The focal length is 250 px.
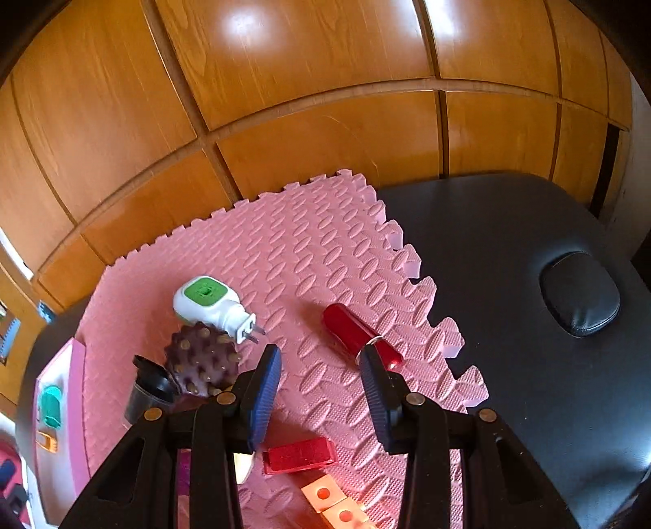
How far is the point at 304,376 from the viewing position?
0.594 feet

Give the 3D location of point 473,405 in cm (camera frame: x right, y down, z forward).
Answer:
(10.4, 8.2, 13.2)

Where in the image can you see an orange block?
(338,507)

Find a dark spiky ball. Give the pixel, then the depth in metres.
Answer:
[202,364], 0.161 metres

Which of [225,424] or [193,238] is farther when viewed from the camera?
[193,238]

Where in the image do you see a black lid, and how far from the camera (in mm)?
(150, 388), 150 mm

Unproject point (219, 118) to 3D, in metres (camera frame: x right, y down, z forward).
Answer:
(-0.152, -0.249, 0.293)

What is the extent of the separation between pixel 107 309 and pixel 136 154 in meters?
0.27

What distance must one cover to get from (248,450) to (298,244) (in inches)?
9.49

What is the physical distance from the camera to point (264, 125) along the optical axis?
0.32 meters

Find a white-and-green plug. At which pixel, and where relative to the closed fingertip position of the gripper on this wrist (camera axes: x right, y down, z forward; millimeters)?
(214, 303), offset (-91, -20, 68)

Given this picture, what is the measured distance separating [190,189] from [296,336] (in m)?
0.34

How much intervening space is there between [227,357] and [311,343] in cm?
6.8

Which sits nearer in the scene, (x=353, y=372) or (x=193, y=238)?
(x=353, y=372)

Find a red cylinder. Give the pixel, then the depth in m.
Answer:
[354, 332], 0.169 m

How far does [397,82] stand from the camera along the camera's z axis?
0.917ft

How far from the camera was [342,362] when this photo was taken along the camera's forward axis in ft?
0.59

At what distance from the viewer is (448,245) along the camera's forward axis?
24.3 cm

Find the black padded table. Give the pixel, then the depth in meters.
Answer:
(509,265), 0.216 meters

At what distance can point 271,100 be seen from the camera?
288 millimetres

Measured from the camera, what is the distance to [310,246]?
0.28 metres

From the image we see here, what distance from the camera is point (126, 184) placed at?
0.33 meters

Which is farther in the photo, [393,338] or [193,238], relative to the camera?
[193,238]
